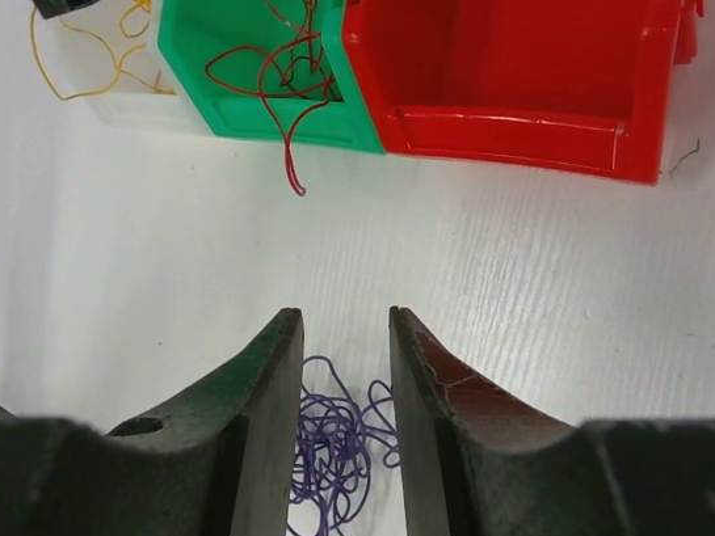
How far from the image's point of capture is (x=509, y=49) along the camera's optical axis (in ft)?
0.879

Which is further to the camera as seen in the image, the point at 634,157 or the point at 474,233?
the point at 474,233

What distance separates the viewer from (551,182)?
261 mm

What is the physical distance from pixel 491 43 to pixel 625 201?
0.099 m

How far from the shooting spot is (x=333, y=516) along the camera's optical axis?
328 mm

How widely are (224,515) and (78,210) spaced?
48.5 cm

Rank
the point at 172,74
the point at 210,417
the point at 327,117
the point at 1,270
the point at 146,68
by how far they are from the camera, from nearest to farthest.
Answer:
the point at 210,417 < the point at 327,117 < the point at 172,74 < the point at 146,68 < the point at 1,270

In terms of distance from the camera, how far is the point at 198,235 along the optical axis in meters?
0.396

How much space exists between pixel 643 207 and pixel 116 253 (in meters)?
0.379

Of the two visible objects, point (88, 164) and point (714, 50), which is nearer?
point (714, 50)

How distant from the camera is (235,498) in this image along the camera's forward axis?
62mm

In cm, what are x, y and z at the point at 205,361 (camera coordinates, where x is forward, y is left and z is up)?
(39.5, 10.6, -6.5)

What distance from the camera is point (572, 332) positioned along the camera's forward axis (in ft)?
0.848

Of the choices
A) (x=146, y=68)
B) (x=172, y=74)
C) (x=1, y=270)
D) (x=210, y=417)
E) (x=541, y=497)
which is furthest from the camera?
(x=1, y=270)

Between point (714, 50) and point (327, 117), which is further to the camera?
point (327, 117)

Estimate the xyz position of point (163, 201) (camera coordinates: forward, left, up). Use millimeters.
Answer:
(417, 144, 50)

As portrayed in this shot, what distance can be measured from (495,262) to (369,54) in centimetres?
11.6

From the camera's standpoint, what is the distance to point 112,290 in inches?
17.92

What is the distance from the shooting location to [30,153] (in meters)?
0.524

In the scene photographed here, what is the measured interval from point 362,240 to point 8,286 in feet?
1.374

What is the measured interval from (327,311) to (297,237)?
4.9 centimetres

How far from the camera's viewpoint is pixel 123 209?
0.444 metres

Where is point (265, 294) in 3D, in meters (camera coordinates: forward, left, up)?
(0.362, 0.059, -0.016)
